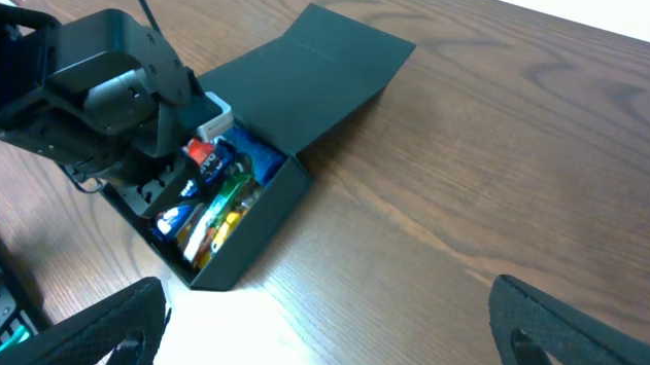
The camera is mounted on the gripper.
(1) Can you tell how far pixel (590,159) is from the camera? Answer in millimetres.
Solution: Somewhere near 368 mm.
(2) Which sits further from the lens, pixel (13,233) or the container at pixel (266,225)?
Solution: Pixel (13,233), I'd say.
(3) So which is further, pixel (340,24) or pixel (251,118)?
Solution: Pixel (340,24) is the farther one.
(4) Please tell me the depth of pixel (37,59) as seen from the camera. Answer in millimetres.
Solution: Pixel (37,59) sits about 200 mm away.
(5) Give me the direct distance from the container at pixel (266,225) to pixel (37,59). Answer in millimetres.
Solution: It's about 263 mm.
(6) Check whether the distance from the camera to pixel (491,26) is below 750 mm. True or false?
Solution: True
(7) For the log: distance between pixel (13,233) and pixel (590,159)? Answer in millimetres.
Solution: My estimate is 834 mm.
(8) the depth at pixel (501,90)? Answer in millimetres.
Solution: It's about 419 mm away.
